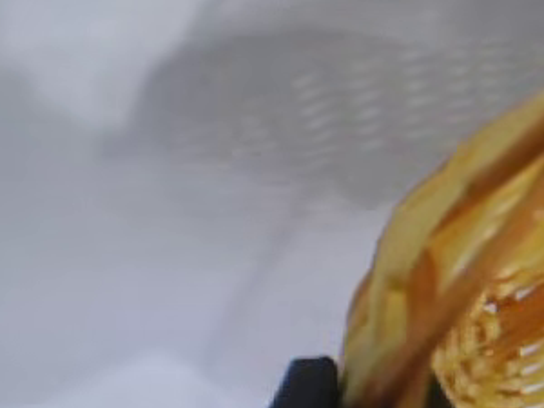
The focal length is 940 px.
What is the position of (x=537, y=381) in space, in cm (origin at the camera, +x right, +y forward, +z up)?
(5.4, 18.5, -3.6)

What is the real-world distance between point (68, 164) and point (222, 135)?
3.7 cm

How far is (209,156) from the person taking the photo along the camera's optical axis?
0.760 ft

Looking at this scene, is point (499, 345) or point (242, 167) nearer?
point (499, 345)

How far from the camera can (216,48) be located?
0.227 metres

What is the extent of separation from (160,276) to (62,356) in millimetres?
30

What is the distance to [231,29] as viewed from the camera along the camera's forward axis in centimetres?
22.7

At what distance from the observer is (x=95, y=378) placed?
23.5 centimetres

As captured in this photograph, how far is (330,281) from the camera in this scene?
0.245 metres

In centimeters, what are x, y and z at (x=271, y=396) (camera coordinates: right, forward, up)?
(0.0, 24.8, -5.1)

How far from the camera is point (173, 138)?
9.00 inches

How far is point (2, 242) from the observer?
224mm

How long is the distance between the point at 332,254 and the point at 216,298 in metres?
0.032

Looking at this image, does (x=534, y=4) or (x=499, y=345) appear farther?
(x=534, y=4)

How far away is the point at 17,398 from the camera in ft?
0.760

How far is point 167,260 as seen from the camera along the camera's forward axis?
0.234 m

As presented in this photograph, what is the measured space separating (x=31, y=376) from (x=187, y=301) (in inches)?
1.59

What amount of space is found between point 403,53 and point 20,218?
0.101 metres

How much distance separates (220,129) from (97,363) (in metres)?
0.065

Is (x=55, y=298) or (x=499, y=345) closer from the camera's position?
(x=499, y=345)

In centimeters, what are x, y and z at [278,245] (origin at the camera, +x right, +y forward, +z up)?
(0.2, 24.0, -1.1)
